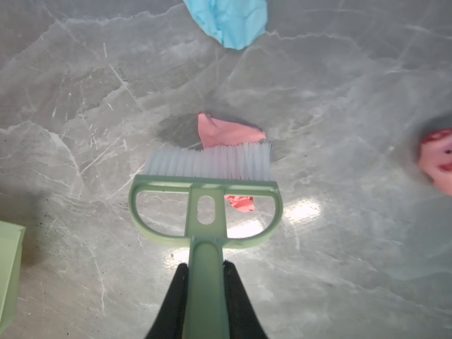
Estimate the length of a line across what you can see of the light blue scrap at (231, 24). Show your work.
Real span ~ 5.2 cm
Opposite edges: (198, 24), (265, 24)
Apparent span = 265 - 198 = 67 px
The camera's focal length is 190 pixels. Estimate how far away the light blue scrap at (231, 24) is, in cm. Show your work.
Distance from the camera = focal length * real span / apparent span = 190 * 5.2 / 67 = 14.7 cm
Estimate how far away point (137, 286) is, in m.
0.225
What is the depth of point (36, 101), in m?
0.203
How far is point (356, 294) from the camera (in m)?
0.177
